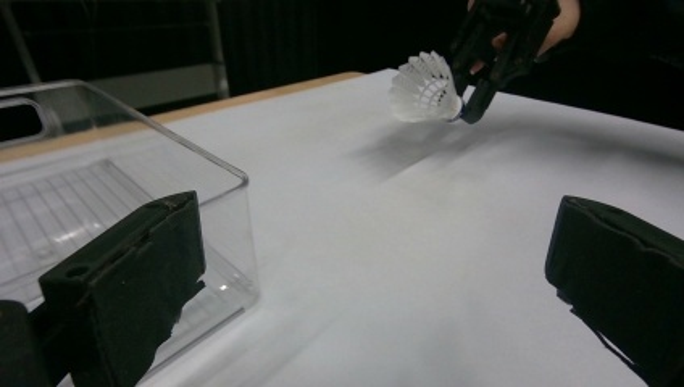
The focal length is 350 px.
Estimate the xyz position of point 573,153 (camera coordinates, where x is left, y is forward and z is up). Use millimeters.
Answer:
(-260, 390, 45)

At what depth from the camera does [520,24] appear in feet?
1.025

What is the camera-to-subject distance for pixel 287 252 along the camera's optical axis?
0.238 metres

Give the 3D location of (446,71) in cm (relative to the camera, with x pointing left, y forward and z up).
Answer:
(-9.4, 31.6, 11.1)

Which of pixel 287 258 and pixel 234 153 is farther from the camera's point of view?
pixel 234 153

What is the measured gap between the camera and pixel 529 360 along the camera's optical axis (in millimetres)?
175

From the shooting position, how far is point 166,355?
0.168m

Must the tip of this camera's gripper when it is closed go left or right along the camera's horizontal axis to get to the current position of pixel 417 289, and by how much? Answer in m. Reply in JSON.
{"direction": "right", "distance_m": 0.036}

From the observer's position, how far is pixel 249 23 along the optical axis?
80.15 inches

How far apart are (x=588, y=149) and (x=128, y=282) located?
47.4cm

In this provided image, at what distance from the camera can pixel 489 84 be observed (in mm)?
330

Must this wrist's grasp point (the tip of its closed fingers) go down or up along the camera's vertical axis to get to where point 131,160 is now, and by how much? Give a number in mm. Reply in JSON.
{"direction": "up", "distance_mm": 35}

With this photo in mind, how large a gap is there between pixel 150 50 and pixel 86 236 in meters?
1.865

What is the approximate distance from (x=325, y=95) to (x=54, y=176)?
1.183 feet

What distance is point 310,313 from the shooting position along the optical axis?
195 millimetres

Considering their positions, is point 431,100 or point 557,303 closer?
point 557,303

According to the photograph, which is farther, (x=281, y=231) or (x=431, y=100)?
(x=431, y=100)

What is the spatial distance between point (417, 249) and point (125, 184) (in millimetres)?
254

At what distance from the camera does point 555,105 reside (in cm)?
54.3

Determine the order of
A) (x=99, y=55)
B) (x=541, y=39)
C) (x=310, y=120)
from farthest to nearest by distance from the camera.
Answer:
(x=99, y=55)
(x=310, y=120)
(x=541, y=39)

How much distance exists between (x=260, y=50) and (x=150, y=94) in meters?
0.744

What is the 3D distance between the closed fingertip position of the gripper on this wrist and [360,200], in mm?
183

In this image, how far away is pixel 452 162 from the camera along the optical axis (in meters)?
0.366

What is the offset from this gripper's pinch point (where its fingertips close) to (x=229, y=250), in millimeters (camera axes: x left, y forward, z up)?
(63, 53, -20)

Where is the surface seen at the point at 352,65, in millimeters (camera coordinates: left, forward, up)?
(-53, 1792, 659)

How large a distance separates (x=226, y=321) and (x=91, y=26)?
76.33 inches

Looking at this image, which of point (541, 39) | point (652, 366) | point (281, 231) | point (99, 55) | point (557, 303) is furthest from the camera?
point (99, 55)
